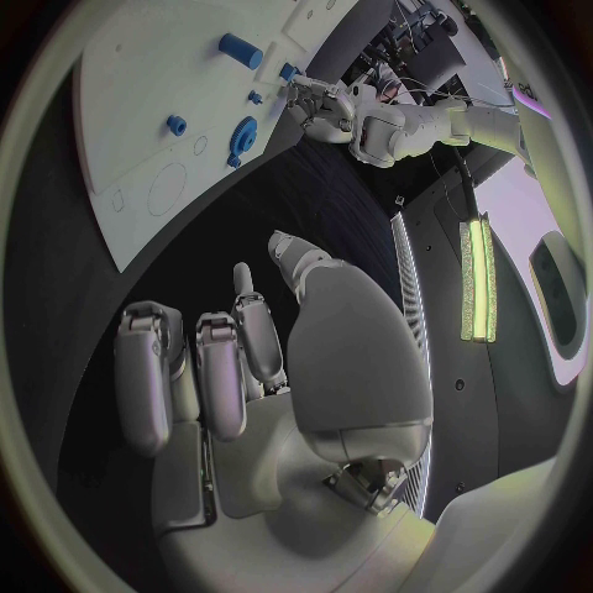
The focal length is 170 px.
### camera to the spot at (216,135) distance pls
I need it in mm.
Roughly 180 millimetres.

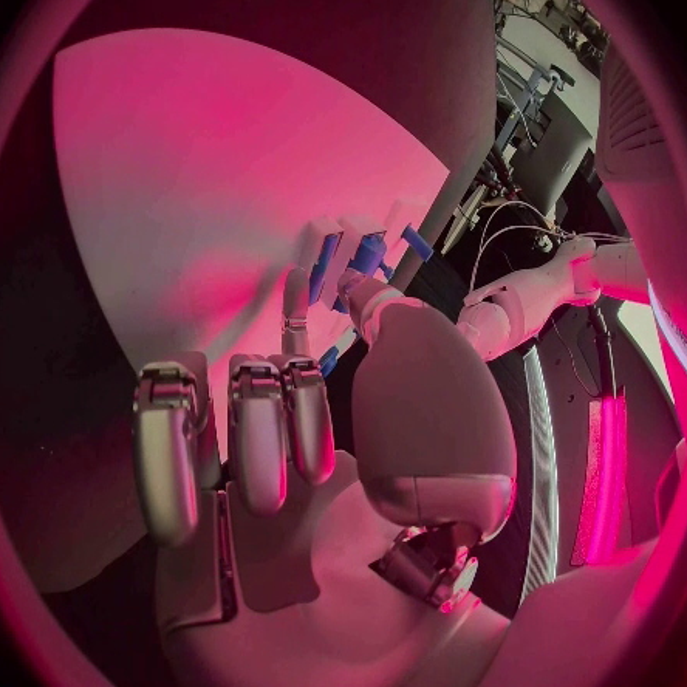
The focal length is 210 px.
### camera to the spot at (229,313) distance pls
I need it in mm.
Roughly 106 millimetres.

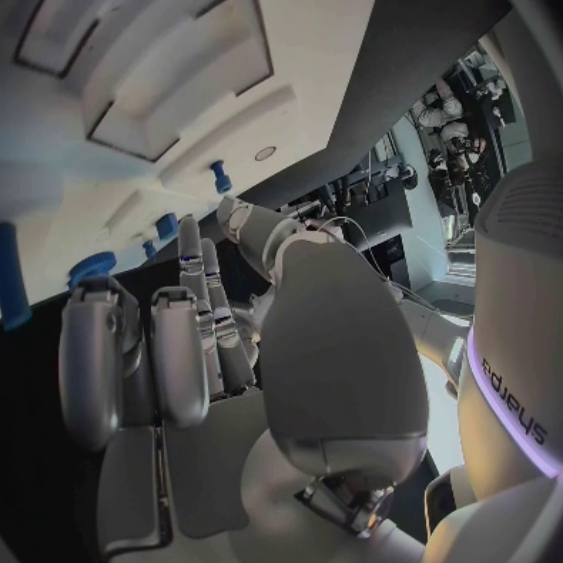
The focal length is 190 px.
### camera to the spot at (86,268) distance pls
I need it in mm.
Roughly 141 millimetres.

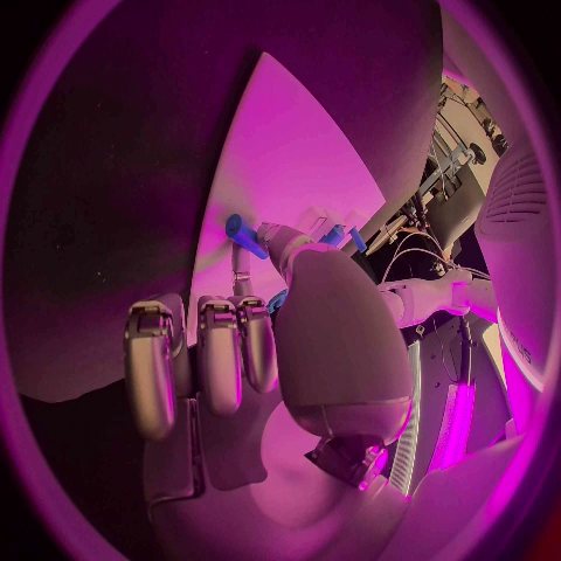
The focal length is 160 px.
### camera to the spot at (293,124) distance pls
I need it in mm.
Roughly 74 millimetres.

